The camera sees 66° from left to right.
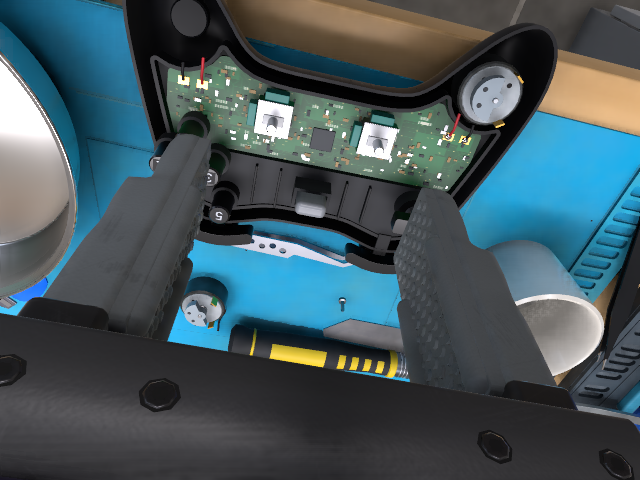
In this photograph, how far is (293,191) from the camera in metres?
0.203

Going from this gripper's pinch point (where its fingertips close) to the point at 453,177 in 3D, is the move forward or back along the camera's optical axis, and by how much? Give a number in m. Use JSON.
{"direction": "forward", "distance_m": 0.056}

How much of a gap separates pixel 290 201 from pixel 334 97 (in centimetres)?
4.9

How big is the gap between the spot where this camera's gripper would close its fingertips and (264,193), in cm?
6.2

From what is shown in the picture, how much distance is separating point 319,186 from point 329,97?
0.118 ft

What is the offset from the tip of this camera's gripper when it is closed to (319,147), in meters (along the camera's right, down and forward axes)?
(0.003, -0.026, 0.047)

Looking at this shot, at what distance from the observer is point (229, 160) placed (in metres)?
0.198

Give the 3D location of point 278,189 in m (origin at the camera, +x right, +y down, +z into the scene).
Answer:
(-0.017, -0.021, 0.207)

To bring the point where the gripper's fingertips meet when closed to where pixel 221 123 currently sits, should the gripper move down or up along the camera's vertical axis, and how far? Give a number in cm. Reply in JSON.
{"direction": "up", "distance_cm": 3.5}

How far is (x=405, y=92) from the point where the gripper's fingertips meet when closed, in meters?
0.065

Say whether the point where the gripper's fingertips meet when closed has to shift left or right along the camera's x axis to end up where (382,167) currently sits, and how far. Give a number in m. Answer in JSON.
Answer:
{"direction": "right", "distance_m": 0.029}

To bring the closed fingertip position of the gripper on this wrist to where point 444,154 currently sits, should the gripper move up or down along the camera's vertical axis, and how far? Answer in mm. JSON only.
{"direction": "up", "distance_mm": 24}

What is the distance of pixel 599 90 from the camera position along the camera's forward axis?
0.688 feet

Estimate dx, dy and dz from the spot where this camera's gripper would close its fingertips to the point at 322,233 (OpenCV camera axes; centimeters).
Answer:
(0.5, 0.8, 10.0)

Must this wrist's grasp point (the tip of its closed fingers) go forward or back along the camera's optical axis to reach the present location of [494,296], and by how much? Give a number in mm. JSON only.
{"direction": "back", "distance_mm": 43}

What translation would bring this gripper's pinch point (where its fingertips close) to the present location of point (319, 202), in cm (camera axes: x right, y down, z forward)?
(0.3, -0.3, 4.2)

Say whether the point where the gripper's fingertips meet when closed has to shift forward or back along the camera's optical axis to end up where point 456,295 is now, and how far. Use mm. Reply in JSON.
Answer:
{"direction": "back", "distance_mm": 45}

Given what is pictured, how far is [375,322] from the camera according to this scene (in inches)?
11.46

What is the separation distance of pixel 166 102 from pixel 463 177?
0.404ft

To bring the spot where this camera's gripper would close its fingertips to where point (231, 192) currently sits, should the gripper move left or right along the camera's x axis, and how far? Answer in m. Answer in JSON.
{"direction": "left", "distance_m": 0.033}
